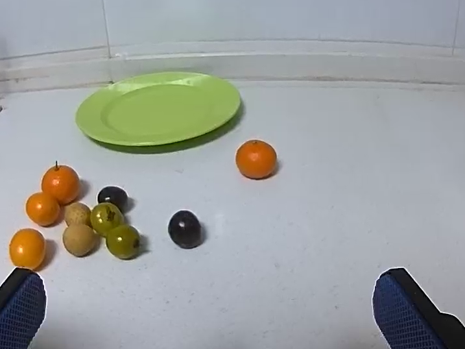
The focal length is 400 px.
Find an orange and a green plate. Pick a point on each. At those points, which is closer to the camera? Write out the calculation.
Orange: at (255, 157), depth ≈ 38.6 cm
Green plate: at (162, 108), depth ≈ 53.8 cm
Depths: 38.6 < 53.8
Closer: orange
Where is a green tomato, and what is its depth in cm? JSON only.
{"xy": [122, 239], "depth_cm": 30.4}
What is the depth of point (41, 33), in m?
0.617
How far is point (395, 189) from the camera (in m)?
0.368
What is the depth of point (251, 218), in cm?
34.9
